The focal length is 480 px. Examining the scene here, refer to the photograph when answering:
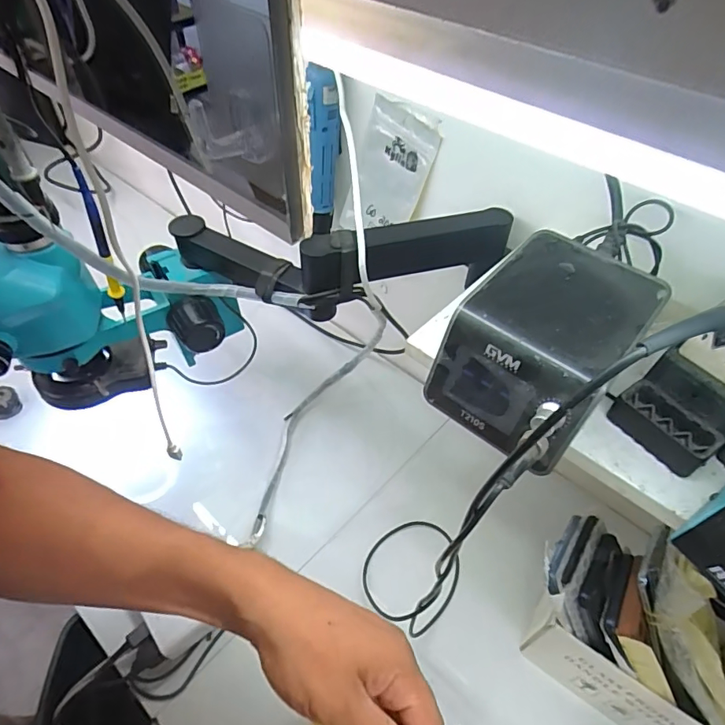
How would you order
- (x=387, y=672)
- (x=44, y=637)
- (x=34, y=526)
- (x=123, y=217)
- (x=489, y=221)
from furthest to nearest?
(x=44, y=637) → (x=123, y=217) → (x=489, y=221) → (x=34, y=526) → (x=387, y=672)

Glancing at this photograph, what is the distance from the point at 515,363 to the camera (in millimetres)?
262

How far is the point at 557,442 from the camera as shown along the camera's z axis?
26.4 cm

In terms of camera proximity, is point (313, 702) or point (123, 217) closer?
point (313, 702)

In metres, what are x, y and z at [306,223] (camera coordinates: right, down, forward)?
(-0.021, -0.052, 0.180)

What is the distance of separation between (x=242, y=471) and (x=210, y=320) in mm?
337

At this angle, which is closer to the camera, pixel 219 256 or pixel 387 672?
pixel 387 672

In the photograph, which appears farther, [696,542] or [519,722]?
[519,722]

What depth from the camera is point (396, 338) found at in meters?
0.649

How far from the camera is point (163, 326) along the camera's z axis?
1.699 feet

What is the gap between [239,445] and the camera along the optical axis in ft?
2.398

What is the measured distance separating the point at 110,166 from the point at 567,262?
3.040 feet

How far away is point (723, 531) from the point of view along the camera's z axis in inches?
8.87

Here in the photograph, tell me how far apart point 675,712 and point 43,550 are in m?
0.476

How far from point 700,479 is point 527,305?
15.3 cm

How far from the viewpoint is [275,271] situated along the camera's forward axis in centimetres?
45.3

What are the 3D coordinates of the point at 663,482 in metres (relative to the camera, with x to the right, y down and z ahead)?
(0.182, 0.073, 0.286)

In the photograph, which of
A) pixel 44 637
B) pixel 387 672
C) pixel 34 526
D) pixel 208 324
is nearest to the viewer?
pixel 387 672

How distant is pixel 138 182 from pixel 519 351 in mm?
920

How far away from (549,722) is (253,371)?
541 millimetres

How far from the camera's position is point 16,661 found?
1.121m

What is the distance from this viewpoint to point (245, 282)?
0.467 meters

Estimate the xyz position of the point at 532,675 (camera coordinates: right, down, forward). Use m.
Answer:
(0.167, 0.307, 0.464)
